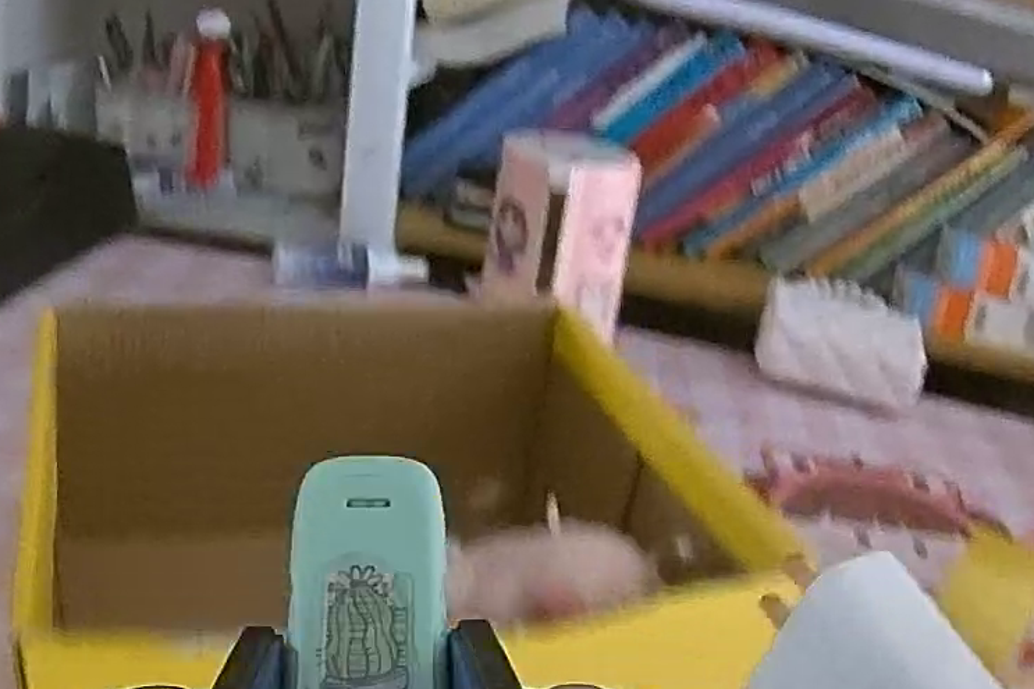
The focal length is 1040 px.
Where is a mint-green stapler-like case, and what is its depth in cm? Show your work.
Pixel: (369, 664)
Opposite edges: (291, 659), (447, 661)
Size in pixels = √((447 − 291)² + (661 − 659)²) = 156 px
Real size ≈ 1.9 cm
Depth = focal length × real size / size in pixels = 1040 × 1.9 / 156 = 12.7 cm
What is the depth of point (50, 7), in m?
0.97
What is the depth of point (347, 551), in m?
0.14
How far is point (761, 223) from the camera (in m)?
0.80
